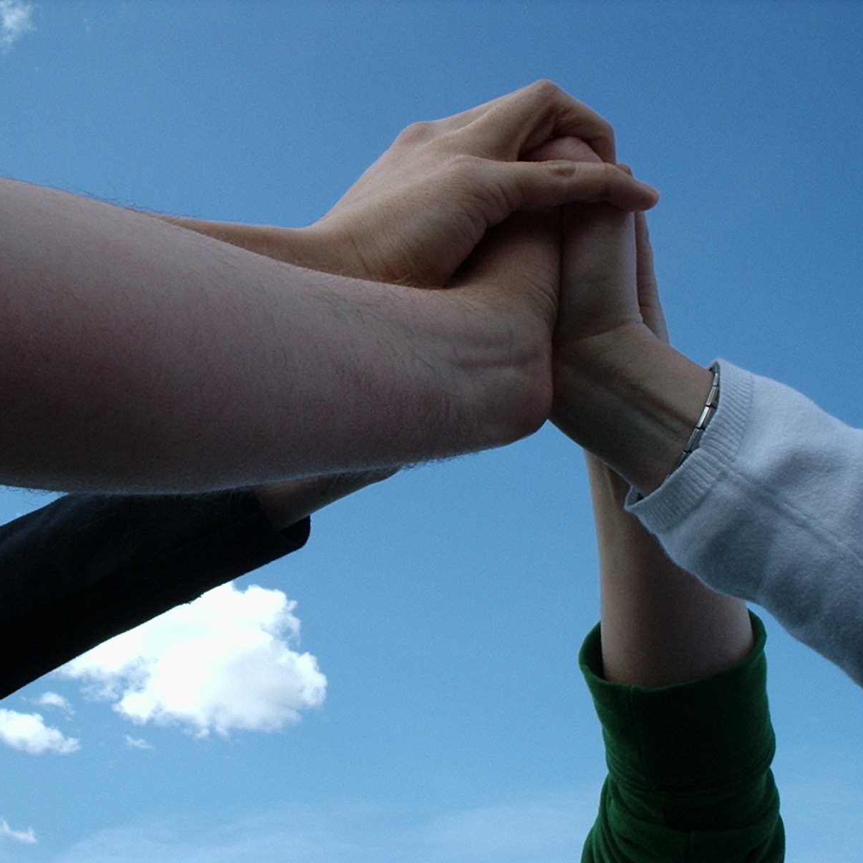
**Question:** i need the depth for the silver bracelet
Measure in centimetres. Answer in JSON.
**Answer:** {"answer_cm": 61.3}

